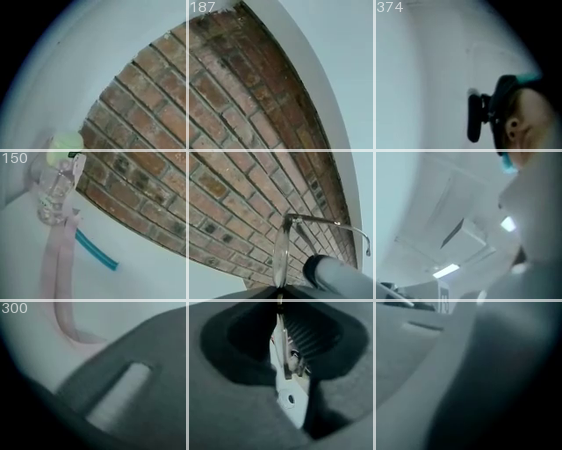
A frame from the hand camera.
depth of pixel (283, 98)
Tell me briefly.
Around 32.9 centimeters.
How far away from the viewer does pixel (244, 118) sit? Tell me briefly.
About 31.0 centimeters.
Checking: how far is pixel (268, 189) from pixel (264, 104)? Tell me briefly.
It's about 27.8 centimeters.
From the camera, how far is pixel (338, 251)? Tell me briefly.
Maybe 115.3 centimeters.
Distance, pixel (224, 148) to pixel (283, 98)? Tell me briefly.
Roughly 24.8 centimeters.
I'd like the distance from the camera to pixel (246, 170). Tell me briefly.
The camera is 39.3 centimeters from pixel (246, 170).
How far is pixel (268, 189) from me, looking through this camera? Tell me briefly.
46.9 centimeters.
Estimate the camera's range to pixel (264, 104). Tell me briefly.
Approximately 31.3 centimeters.
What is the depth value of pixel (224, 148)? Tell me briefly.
I'd estimate 32.5 centimeters.
